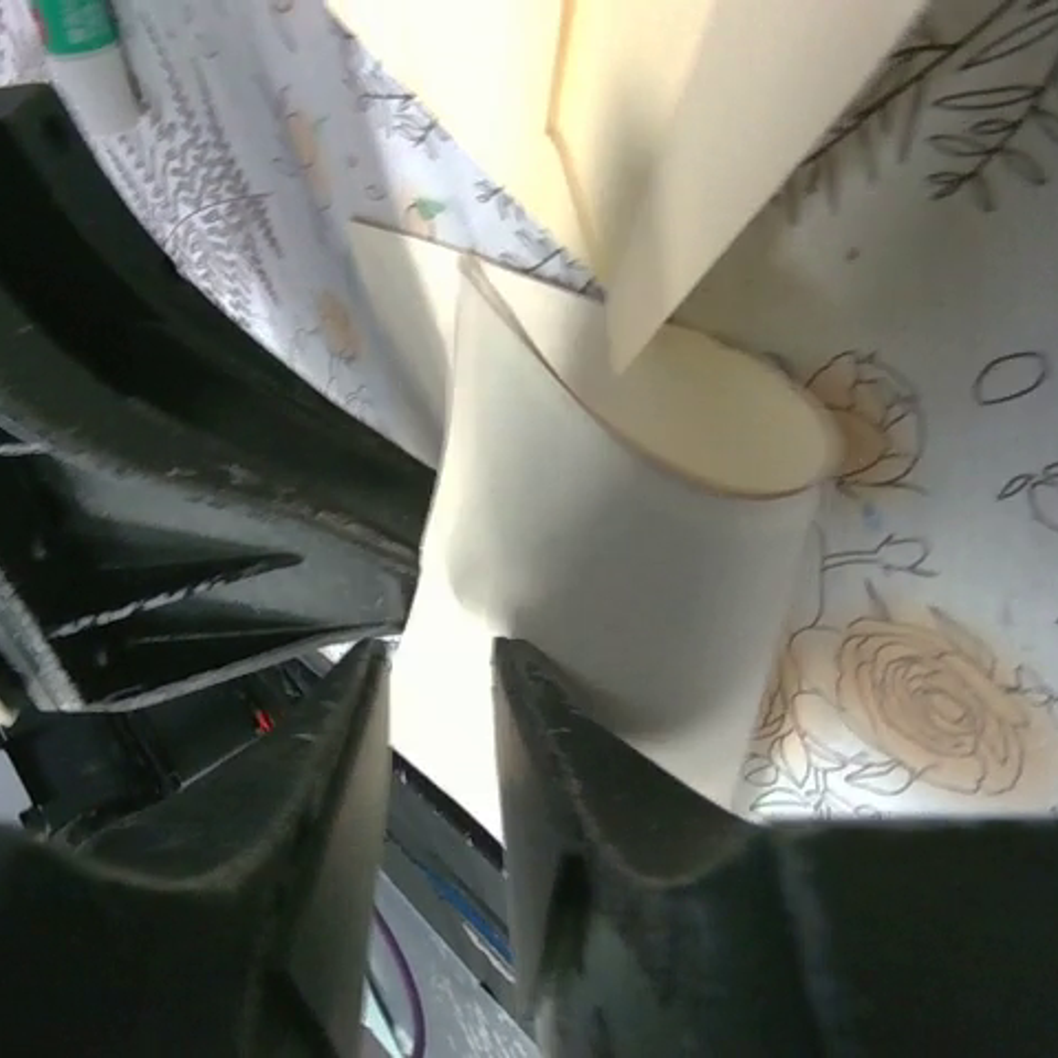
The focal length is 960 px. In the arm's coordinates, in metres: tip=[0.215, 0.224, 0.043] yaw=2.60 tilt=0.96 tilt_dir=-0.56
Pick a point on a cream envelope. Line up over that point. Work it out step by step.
Cream envelope: pixel (640, 111)
Spot straight below the gripper: (476, 635)
Gap right in the image ≈ -0.010 m (as if seen from straight overhead; perspective puts the point's pixel right of the landing spot)
Gap up in the image ≈ 0.072 m
Image right, in the arm's axes = (cos(yaw), sin(yaw)) = (cos(2.60), sin(2.60)) = (-0.857, 0.516)
Image up, in the arm's axes = (-sin(yaw), cos(yaw)) = (-0.516, -0.857)
Move = gap right · image right + gap up · image up = -0.010 · (-0.857, 0.516) + 0.072 · (-0.516, -0.857) = (-0.029, -0.067) m
New position = tip + move = (0.215, 0.224) + (-0.029, -0.067) = (0.186, 0.157) m
Distance to move = √((-0.029)² + (-0.067)²) = 0.073 m
Lined up before the move (within 0.02 m)? 0.073 ≥ 0.02, so no
